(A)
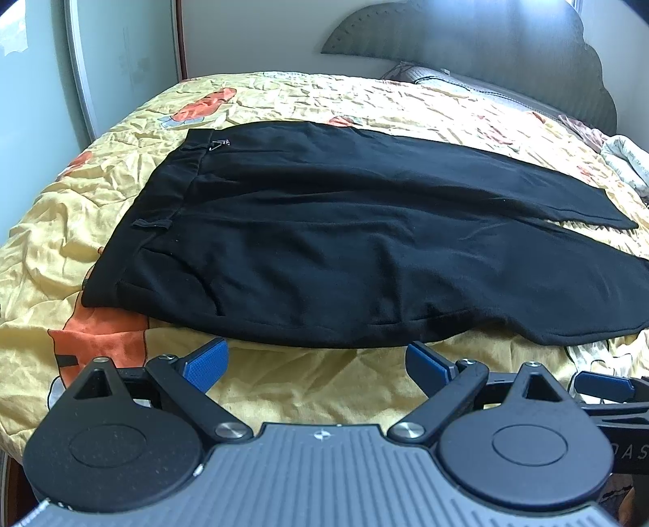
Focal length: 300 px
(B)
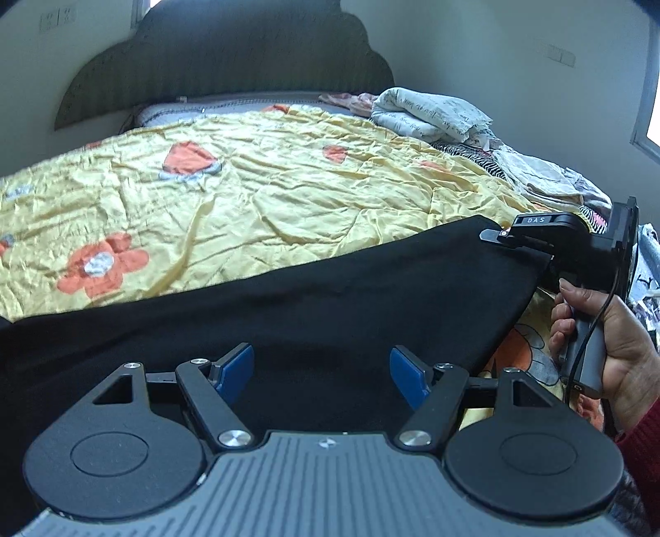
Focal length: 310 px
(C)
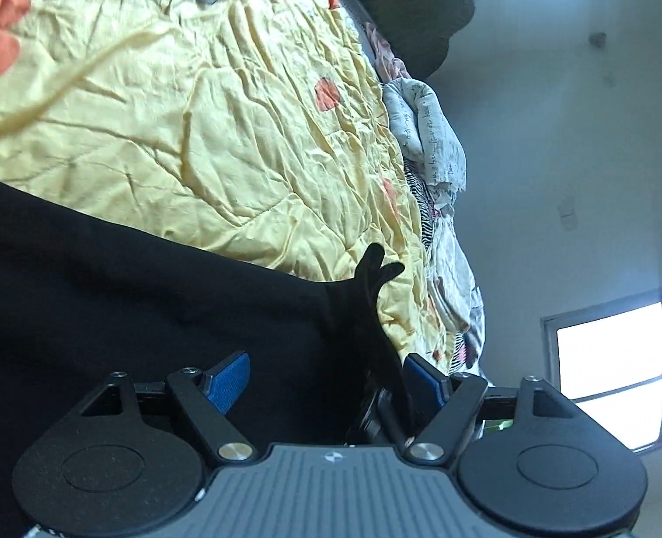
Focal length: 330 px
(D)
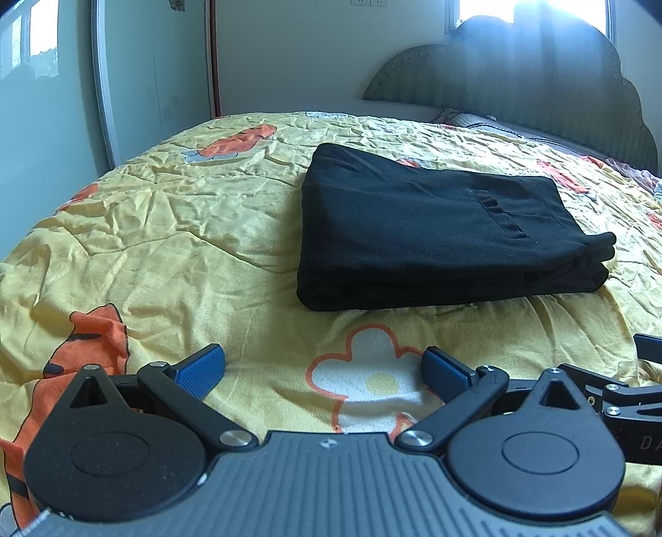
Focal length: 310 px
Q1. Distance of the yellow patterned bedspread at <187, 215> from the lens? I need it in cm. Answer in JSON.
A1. {"answer_cm": 25.9}

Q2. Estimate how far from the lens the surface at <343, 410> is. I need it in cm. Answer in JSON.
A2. {"answer_cm": 12.5}

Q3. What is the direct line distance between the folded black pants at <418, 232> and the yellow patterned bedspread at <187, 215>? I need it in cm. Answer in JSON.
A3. {"answer_cm": 20.1}

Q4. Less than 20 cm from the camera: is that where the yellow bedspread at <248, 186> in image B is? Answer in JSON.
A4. {"answer": false}

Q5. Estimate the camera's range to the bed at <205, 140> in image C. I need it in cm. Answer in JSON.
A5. {"answer_cm": 19.9}

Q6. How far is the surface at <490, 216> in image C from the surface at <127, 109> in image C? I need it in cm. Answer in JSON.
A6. {"answer_cm": 196.6}

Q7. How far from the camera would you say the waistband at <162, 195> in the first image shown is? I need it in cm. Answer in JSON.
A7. {"answer_cm": 27.7}

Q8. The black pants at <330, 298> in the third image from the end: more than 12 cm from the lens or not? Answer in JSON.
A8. {"answer": true}

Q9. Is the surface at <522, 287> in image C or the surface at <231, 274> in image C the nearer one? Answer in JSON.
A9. {"answer": "surface at <231, 274> in image C"}

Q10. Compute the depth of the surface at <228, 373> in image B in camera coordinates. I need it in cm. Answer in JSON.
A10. {"answer_cm": 10.7}

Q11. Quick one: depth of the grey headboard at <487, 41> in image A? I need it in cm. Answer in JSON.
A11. {"answer_cm": 103.0}

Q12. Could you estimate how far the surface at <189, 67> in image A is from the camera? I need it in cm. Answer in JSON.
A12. {"answer_cm": 124.7}

